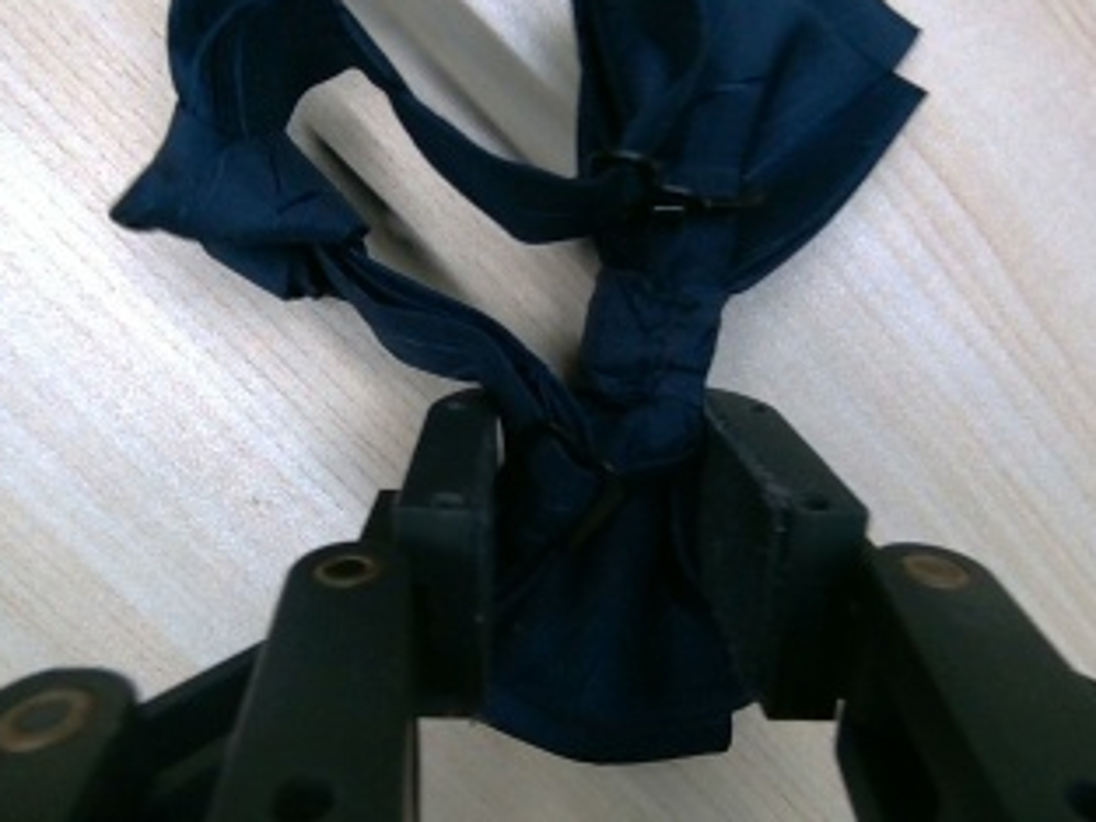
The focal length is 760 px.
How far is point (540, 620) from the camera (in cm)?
9.2
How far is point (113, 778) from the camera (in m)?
0.054
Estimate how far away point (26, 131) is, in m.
0.104
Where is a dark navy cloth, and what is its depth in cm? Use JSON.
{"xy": [747, 103], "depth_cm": 8.7}
